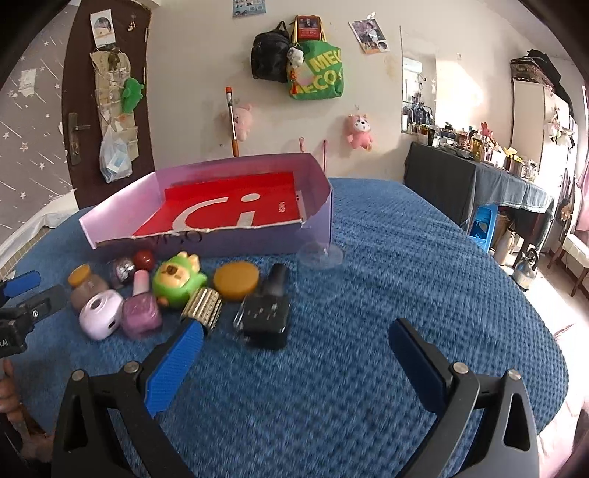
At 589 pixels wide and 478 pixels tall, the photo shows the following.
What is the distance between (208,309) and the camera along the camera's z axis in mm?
146

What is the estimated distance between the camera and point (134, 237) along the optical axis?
198mm

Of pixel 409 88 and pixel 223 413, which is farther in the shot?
pixel 409 88

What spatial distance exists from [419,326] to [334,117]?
4.732 ft

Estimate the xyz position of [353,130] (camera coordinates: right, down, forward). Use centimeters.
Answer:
(36.6, -78.6, 122.3)

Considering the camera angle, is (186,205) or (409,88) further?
(409,88)

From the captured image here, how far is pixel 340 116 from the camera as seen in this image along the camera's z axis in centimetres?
122.7

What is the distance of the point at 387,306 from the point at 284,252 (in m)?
0.12

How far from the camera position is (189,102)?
1.10m

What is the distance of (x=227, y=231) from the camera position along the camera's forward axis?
0.20 m

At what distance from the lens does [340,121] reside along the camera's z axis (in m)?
1.25

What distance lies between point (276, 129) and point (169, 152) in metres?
0.76

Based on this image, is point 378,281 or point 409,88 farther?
point 409,88

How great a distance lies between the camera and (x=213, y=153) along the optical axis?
1322 millimetres

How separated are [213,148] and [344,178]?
117.3cm

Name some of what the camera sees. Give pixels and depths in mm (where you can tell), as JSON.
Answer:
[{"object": "clear round lid", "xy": [320, 253]}, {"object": "dark side table", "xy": [479, 191], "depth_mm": 829}, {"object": "pale pink round case", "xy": [100, 318]}, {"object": "black bottle", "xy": [267, 320], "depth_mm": 139}, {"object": "purple box", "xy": [258, 240], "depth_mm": 217}, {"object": "purple bottle", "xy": [141, 316], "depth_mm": 138}]

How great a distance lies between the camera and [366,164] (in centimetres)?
141.3

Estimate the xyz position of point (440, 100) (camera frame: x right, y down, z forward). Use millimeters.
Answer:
(1095, -1175, 1141)
